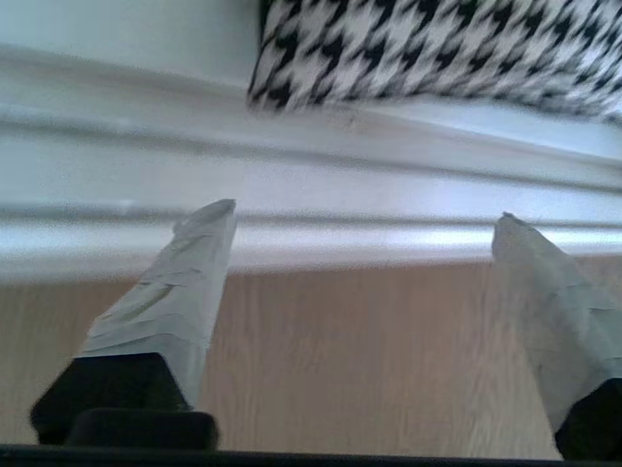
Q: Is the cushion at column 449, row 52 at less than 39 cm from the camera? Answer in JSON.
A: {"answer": true}
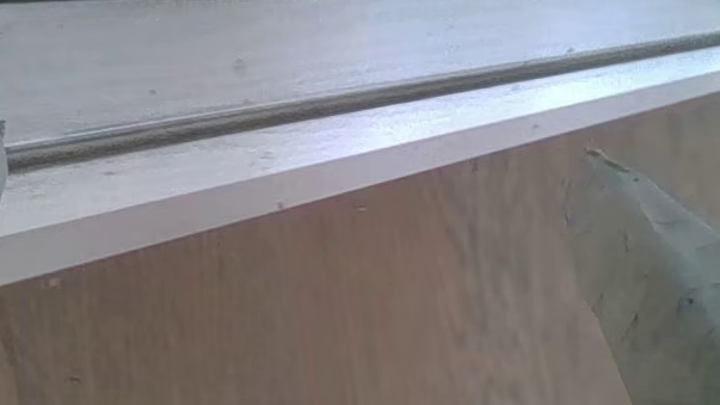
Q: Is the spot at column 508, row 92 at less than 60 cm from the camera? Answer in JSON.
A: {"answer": true}
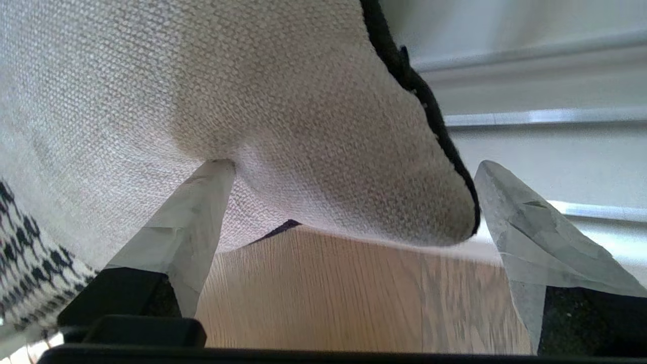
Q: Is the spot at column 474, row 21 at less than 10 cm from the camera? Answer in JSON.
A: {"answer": false}
